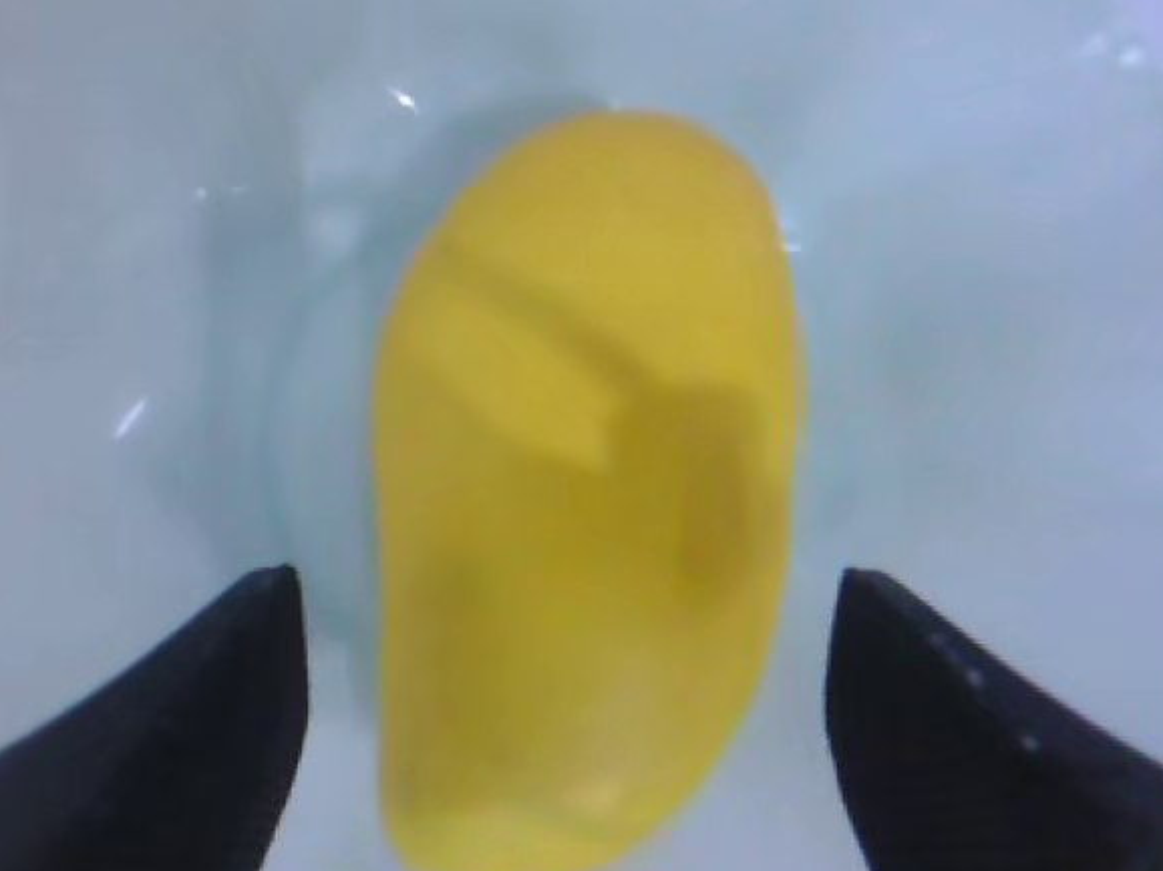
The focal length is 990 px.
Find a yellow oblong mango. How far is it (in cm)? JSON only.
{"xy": [582, 495], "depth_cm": 13.4}
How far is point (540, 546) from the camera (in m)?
0.134
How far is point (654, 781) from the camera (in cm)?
14.4
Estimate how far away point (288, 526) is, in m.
0.175
